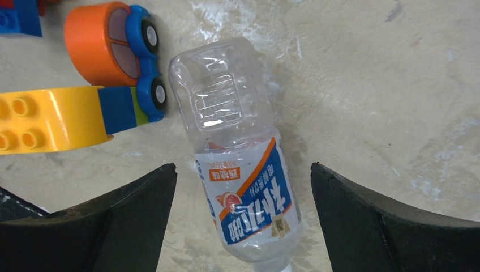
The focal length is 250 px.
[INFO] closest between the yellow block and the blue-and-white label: The yellow block
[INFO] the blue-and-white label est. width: 2 in
